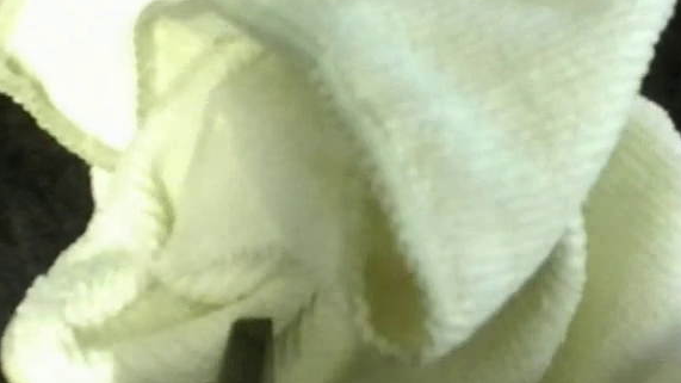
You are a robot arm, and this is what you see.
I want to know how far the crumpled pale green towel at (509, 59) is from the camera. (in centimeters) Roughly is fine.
14 cm

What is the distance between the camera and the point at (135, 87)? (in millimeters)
190 mm

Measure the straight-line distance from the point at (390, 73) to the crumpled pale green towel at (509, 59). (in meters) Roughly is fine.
0.02 m

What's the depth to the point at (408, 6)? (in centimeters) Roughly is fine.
14 cm

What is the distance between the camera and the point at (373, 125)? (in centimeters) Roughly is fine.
13 cm

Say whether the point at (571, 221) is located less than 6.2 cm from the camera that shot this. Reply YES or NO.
NO

